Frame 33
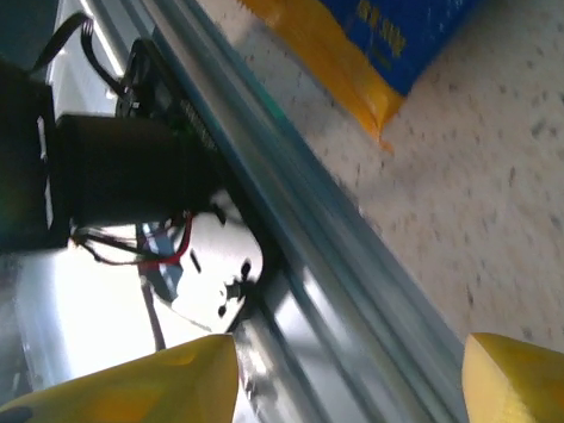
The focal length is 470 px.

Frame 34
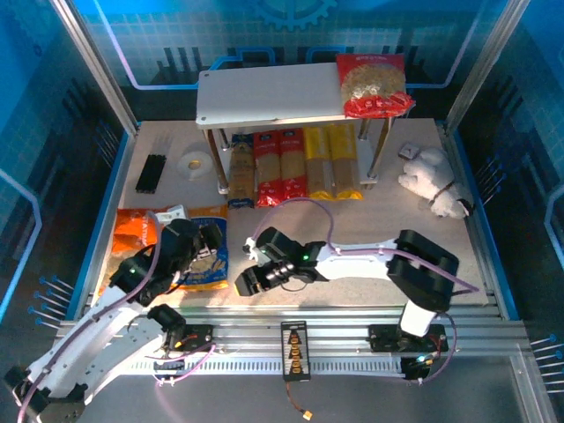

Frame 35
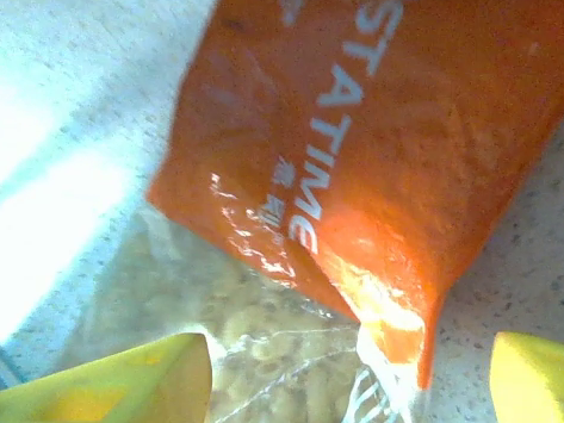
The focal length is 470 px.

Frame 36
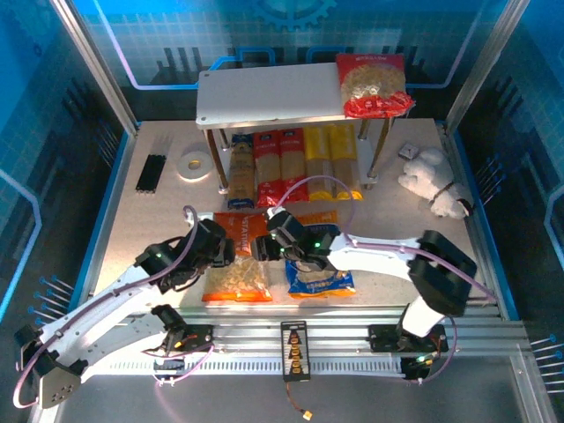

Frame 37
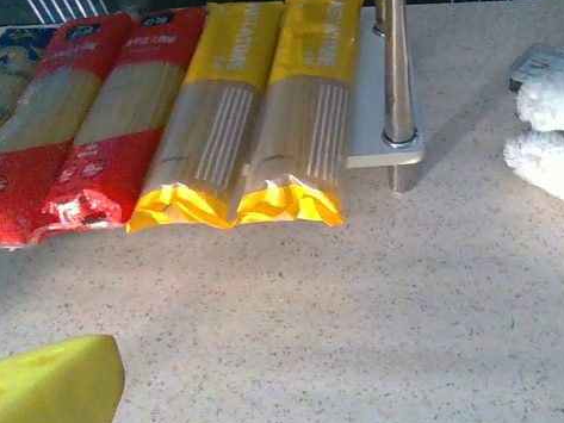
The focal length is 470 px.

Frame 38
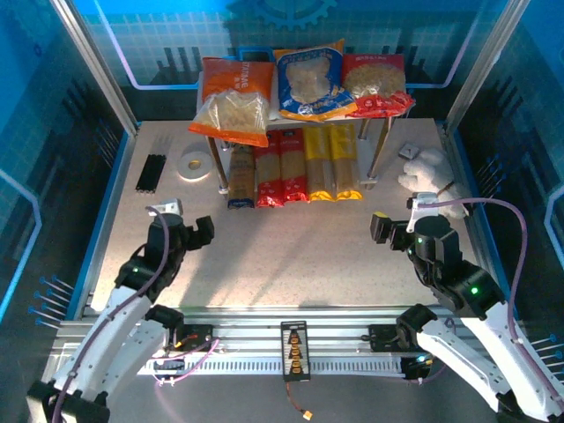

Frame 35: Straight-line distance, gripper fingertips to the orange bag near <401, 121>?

3.2 in

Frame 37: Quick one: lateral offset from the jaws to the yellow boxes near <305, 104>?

Left by 1.3 in

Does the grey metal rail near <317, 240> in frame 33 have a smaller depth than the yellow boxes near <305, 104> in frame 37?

Yes

